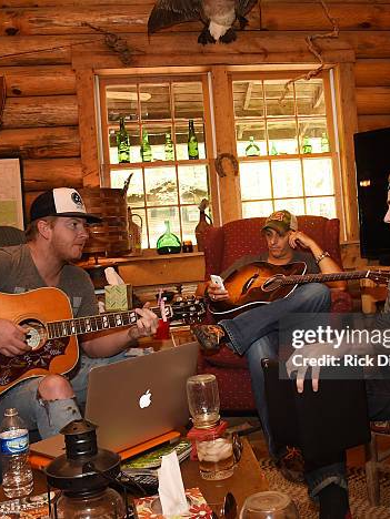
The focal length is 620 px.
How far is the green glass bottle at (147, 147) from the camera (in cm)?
472.7
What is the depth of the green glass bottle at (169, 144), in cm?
477.3
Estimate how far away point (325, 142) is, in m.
4.973
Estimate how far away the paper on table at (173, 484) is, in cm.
138.2
